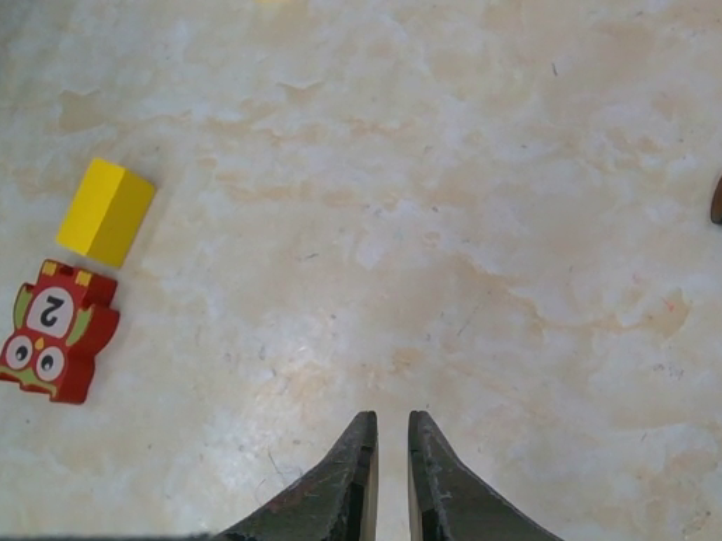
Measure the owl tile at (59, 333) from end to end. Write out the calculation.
Physical span ~ 6.6 cm
Edge pixels: (42, 391), (79, 269)
Span in the image = sqrt((79 - 42)**2 + (391 - 269)**2) = 127 px
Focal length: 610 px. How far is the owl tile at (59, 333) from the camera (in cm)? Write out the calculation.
Depth = focal length * physical span / span in the image = 610 * 6.6 / 127 = 31.7 cm
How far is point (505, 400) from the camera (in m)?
0.259
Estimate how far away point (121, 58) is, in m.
0.361
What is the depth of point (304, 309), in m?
0.294
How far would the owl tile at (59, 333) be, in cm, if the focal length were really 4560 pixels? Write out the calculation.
Depth = focal length * physical span / span in the image = 4560 * 6.6 / 127 = 237.0 cm
